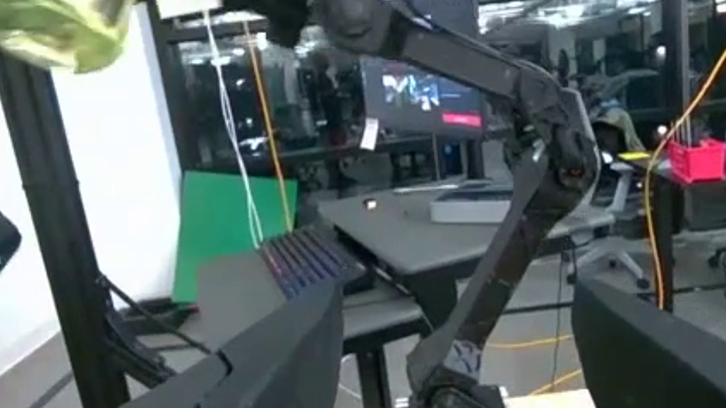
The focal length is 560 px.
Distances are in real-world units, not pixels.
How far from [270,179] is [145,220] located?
779 millimetres

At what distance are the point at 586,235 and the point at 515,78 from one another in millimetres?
644

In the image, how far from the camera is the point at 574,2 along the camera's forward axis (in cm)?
340.8

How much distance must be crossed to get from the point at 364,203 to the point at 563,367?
154.0cm

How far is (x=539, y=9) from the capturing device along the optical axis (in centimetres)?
345.5

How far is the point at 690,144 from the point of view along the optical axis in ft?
7.02

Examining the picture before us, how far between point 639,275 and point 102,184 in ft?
10.02

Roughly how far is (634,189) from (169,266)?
9.315 ft

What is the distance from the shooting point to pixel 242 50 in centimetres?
361.5

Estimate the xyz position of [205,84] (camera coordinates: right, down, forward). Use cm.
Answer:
(-100.9, -77.1, 369.1)

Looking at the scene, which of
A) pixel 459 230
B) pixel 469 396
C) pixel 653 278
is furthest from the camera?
pixel 653 278

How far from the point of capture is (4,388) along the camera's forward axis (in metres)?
2.78

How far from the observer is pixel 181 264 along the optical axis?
339.9cm

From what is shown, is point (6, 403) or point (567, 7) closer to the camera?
point (6, 403)

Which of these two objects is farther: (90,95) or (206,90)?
(206,90)

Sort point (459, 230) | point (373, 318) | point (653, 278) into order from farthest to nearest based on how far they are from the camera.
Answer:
point (653, 278) > point (459, 230) > point (373, 318)

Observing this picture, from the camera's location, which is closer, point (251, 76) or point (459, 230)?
point (459, 230)

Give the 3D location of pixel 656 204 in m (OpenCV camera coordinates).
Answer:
(1.420, 0.004, 2.566)

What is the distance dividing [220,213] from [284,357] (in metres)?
3.48

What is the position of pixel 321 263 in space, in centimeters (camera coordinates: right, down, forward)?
(-8.2, 12.2, 116.6)

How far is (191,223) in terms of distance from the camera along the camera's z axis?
3463mm

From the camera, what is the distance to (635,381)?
0.08m

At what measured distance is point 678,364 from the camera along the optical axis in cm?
6.8
